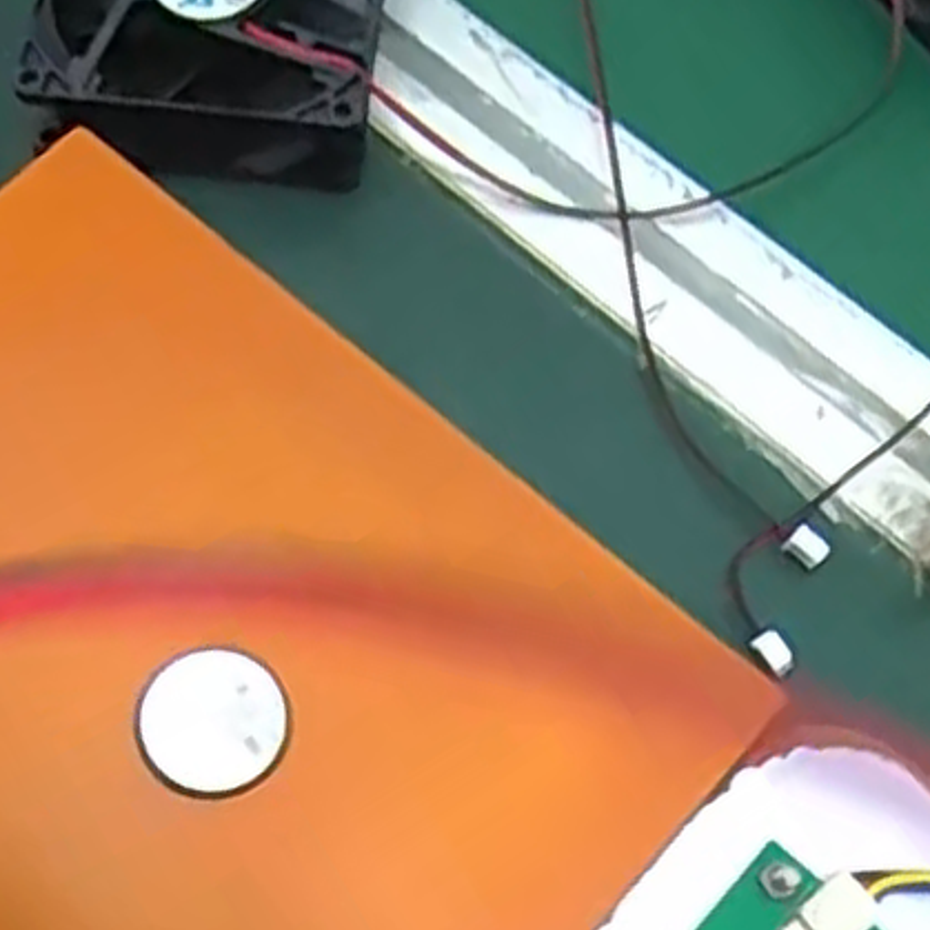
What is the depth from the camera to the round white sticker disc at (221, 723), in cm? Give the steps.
Opposite edges: (134, 723), (290, 723)
Physical size parallel to the image plane ~ 3.0 cm
Size in the image = 290 - 134 = 156 px
Focal length ~ 1410 px
Distance from the camera = focal length * physical size / size in the image = 1410 * 3.0 / 156 = 27.1 cm
